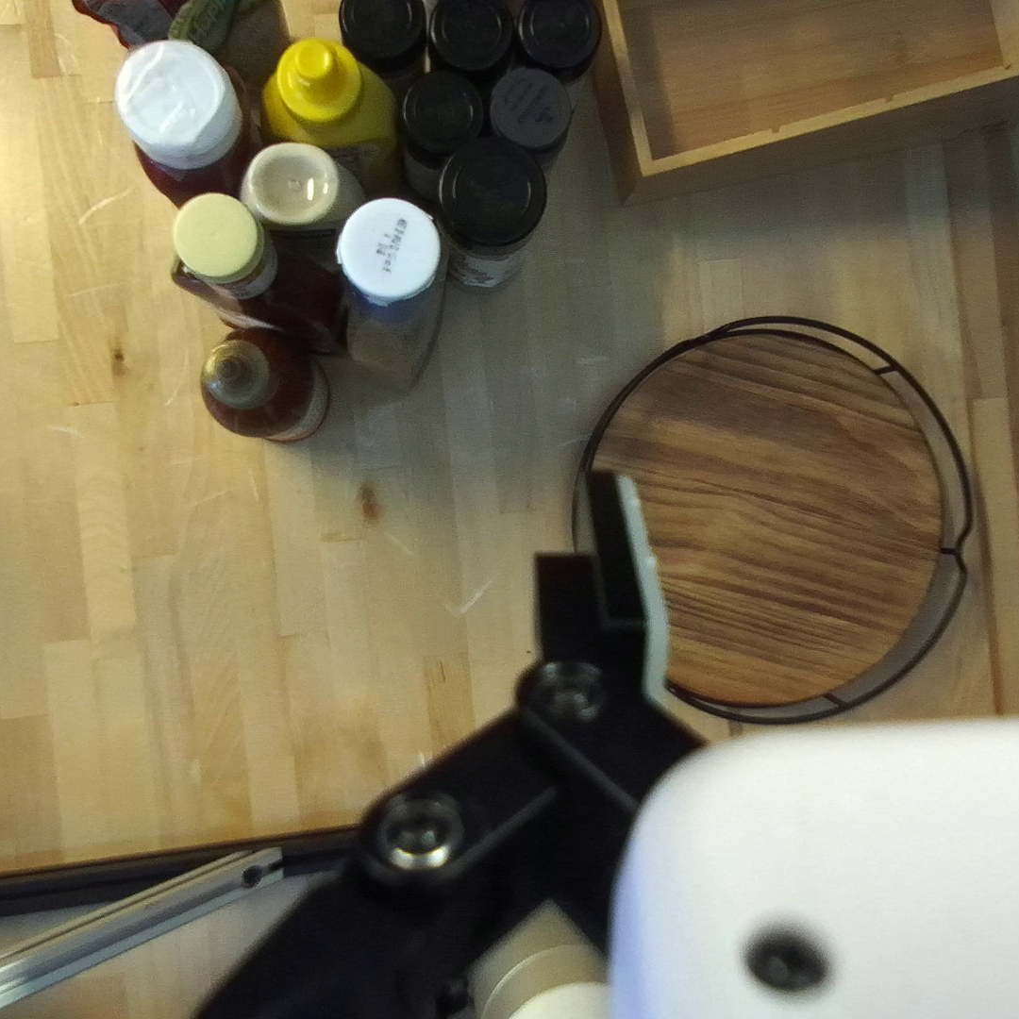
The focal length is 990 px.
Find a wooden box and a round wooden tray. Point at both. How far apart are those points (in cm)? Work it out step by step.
Wooden box: at (750, 86), depth ≈ 62.3 cm
Round wooden tray: at (769, 447), depth ≈ 60.8 cm
Difference in the image plane ≈ 22.8 cm
Depth difference = 62.3 - 60.8 = 1.5 cm
Total distance = sqrt(difference in the image plane^2 + depth difference^2) = sqrt(22.8^2 + 1.5^2) = 22.8 cm
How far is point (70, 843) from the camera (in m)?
0.601
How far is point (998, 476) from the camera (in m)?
0.647
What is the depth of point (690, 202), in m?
0.630
